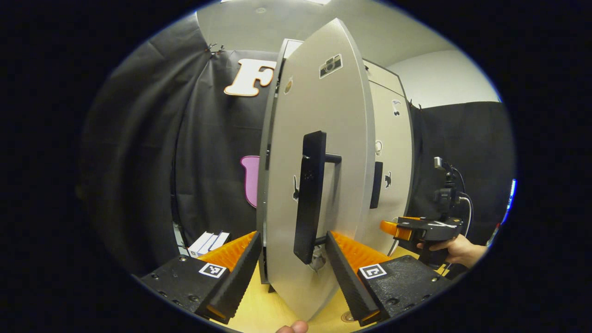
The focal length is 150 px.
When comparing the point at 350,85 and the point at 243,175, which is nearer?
the point at 350,85

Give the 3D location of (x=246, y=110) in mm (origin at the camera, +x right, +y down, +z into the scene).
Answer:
(-231, -314, 622)

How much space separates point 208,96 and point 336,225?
785 millimetres

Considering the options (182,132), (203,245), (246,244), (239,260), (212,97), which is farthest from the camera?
(212,97)

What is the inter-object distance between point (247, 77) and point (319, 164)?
2.522ft

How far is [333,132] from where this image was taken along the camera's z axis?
6.04 inches

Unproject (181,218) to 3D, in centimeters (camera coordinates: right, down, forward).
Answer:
(-52.1, 25.8, 49.3)

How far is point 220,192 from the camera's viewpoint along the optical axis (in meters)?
0.61

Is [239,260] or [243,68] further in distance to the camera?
[243,68]

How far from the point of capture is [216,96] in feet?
1.88

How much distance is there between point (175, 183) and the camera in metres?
0.48

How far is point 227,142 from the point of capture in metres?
0.61

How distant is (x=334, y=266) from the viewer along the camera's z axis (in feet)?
0.32

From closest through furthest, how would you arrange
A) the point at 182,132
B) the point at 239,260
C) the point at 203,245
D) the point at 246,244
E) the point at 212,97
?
the point at 239,260, the point at 246,244, the point at 203,245, the point at 182,132, the point at 212,97

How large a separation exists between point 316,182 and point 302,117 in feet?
0.45

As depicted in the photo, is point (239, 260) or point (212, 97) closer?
point (239, 260)

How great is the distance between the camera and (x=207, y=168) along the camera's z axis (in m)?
0.59

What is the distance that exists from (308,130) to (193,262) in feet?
0.68

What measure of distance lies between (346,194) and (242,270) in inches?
4.56

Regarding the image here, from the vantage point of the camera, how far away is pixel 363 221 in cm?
11.7

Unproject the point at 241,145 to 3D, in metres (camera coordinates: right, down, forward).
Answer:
(-0.244, -0.118, 0.631)

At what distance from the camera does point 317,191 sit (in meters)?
0.12

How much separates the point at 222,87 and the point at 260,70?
23.5 cm
